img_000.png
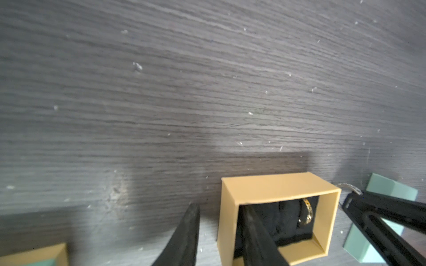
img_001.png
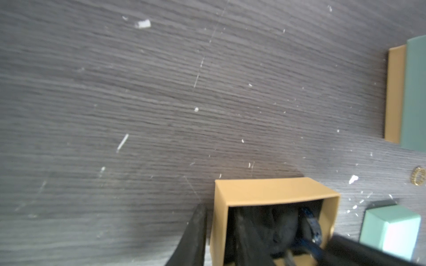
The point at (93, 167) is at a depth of 0.076 m.
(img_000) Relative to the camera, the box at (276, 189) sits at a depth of 0.089 m.
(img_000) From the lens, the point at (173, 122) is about 0.082 m away.
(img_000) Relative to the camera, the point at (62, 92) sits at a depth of 0.066 m.
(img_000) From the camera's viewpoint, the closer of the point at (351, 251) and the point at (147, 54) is the point at (147, 54).
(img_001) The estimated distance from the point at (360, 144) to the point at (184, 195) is 0.151 m.
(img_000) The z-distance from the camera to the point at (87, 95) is 0.069 m.
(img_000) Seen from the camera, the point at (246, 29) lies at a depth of 0.086 m.
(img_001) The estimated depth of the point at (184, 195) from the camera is 0.091 m.
